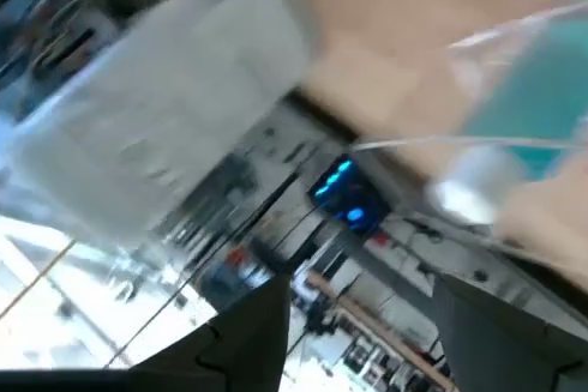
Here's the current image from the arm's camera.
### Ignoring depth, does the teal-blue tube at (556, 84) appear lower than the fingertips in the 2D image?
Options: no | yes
no

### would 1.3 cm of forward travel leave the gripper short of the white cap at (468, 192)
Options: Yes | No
Yes

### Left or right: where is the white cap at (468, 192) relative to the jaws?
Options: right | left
right

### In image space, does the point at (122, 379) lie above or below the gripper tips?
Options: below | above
below

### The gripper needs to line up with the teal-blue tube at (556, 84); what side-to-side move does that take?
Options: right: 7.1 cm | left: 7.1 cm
right: 7.1 cm

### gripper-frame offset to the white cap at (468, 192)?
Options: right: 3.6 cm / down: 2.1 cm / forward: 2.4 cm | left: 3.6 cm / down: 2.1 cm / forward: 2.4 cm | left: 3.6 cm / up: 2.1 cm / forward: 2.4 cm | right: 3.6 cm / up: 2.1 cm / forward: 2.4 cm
right: 3.6 cm / up: 2.1 cm / forward: 2.4 cm

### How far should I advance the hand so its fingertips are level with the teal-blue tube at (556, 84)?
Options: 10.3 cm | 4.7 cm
4.7 cm

